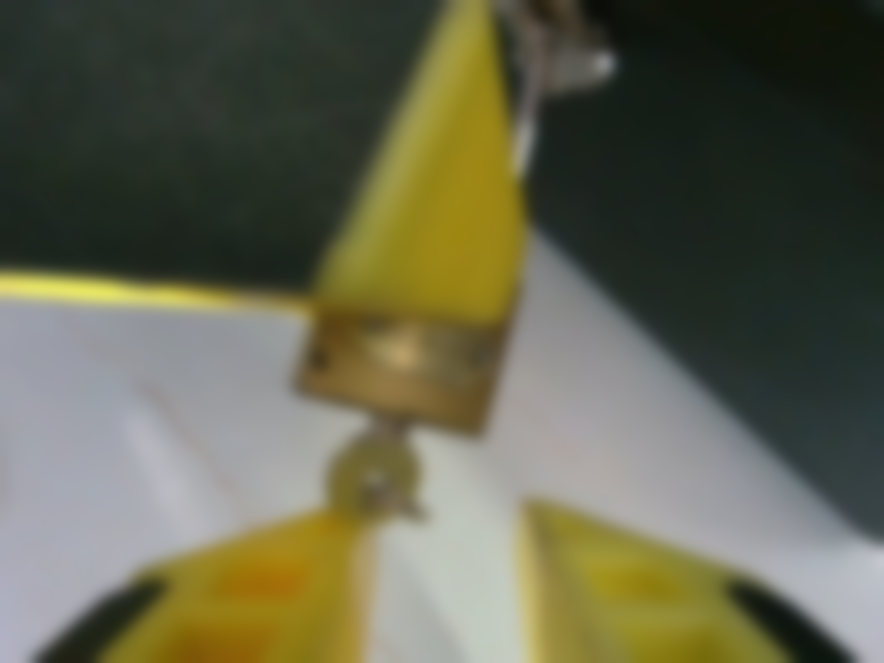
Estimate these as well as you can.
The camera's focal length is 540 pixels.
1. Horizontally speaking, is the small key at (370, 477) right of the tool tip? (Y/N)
N
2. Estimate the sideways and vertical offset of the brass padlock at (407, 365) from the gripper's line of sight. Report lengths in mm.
Move the gripper 5 millimetres to the left and 37 millimetres up.
